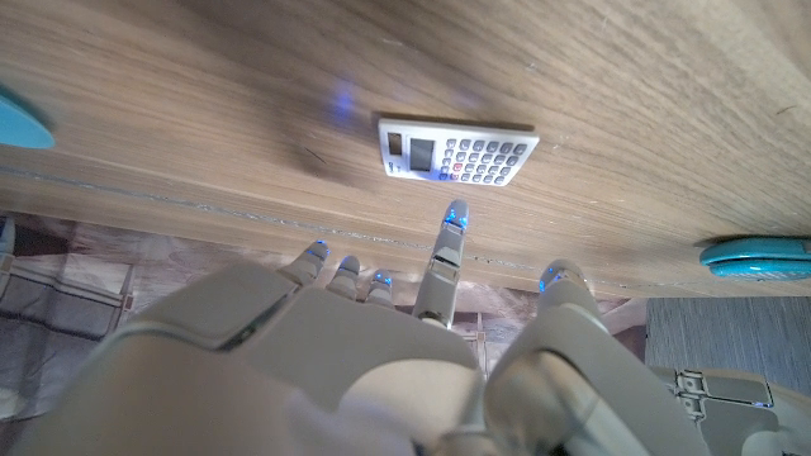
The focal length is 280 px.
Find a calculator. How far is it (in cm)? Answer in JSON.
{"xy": [432, 151], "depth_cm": 16.4}
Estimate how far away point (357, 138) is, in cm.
17.0
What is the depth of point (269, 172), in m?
0.228
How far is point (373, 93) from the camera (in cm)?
13.4
